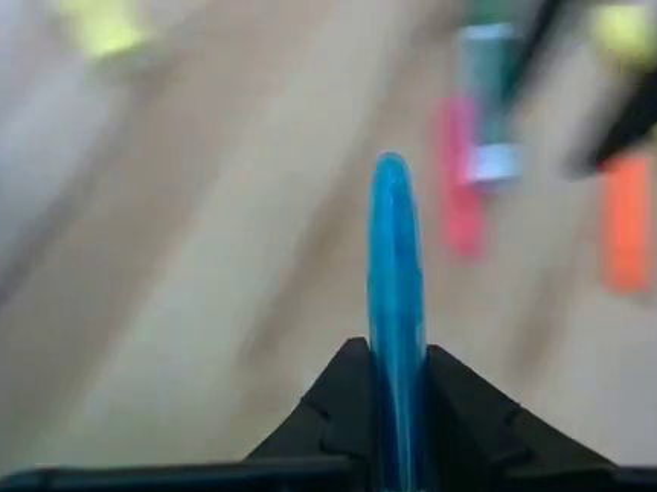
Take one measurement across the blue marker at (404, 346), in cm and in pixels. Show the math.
Actual span ≈ 1.1 cm
Edges: (371, 348), (425, 346)
Span in the image = √((425 - 371)² + (348 - 346)²) = 54 px
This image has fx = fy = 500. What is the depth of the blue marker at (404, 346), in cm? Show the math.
Distance = focal length × actual span / span in the image = 500 × 1.1 / 54 = 10.2 cm
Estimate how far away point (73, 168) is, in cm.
20.5
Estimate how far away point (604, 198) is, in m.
0.265
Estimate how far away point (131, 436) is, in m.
0.183
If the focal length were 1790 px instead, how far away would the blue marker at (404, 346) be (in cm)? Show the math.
Distance = focal length × actual span / span in the image = 1790 × 1.1 / 54 = 36.5 cm
